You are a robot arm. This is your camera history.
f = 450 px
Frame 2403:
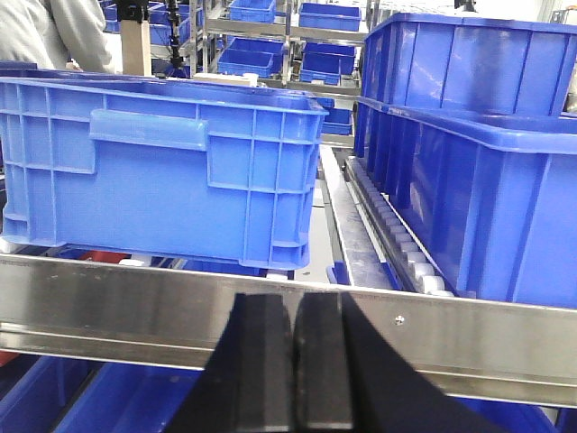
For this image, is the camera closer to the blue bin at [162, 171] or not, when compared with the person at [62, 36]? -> yes
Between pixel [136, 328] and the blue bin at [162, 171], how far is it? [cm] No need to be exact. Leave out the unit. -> 15
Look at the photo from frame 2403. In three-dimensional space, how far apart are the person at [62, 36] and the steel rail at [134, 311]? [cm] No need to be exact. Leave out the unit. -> 158
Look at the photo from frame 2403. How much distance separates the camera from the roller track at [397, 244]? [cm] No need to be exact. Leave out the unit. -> 61
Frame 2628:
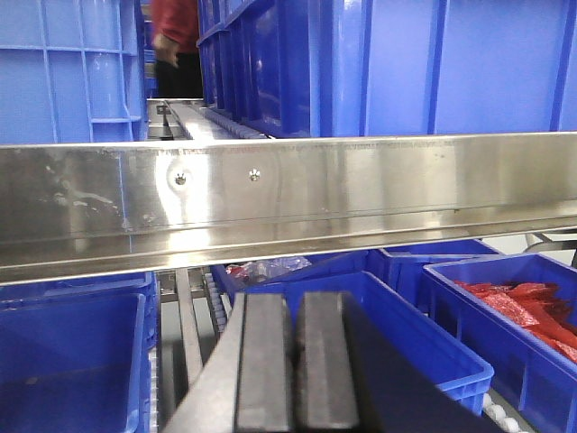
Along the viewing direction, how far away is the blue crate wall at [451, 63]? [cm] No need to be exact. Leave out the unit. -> 40
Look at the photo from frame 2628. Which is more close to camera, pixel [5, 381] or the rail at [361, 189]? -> rail at [361, 189]
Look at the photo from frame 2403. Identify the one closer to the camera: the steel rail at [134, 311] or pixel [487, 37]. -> steel rail at [134, 311]
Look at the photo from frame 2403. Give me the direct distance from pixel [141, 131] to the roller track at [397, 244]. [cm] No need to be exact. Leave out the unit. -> 37
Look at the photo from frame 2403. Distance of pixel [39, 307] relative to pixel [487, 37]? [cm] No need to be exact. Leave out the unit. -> 81
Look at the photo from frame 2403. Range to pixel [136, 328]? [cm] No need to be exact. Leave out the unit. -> 40
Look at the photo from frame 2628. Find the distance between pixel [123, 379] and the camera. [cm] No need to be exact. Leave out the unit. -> 88
